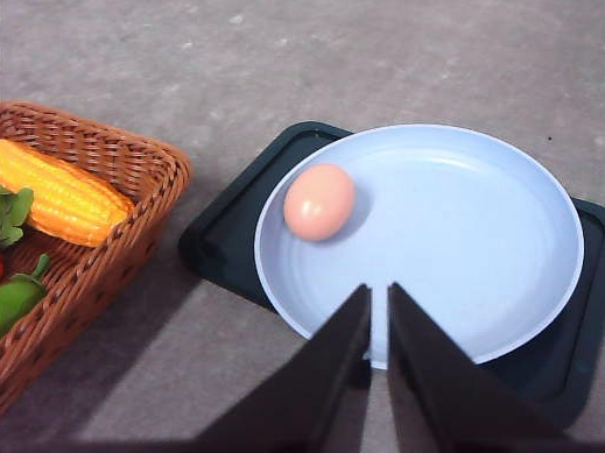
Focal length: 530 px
**Which side of the frame should the arm head for if it wants to touch the brown wicker basket at (146, 168): right or left?
a) left
b) right**
a

**If this photo were cut into a left photo and a right photo, which one, right or left, would the brown wicker basket at (146, 168) mostly fit into?
a) right
b) left**
b

**Would taping a card over the right half of the image leave the black tray at (549, 370) mostly uncovered?
a) yes
b) no**
b

